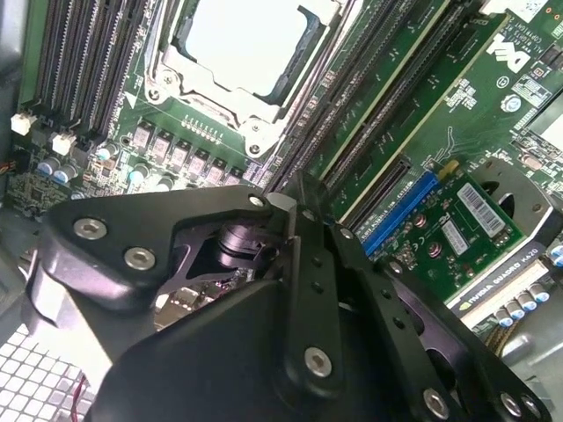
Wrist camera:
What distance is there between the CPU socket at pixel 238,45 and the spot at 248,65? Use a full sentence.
The straight-line distance between the CPU socket at pixel 238,45 and the spot at 248,65 is 9mm.

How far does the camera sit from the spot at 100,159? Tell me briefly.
The depth at the spot at 100,159 is 186mm.

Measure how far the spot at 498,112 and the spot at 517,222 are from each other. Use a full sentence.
As the crow flies, the spot at 498,112 to the spot at 517,222 is 67mm.

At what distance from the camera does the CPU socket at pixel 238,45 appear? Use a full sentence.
As far as I can tell, the CPU socket at pixel 238,45 is 150mm from the camera.

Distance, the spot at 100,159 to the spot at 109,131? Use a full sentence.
The distance from the spot at 100,159 to the spot at 109,131 is 16mm.

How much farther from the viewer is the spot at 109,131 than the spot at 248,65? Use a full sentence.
The depth of the spot at 109,131 minus the depth of the spot at 248,65 comes out to 29mm.

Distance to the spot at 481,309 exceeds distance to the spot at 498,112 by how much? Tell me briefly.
Depth-wise, the spot at 481,309 exceeds the spot at 498,112 by 44mm.

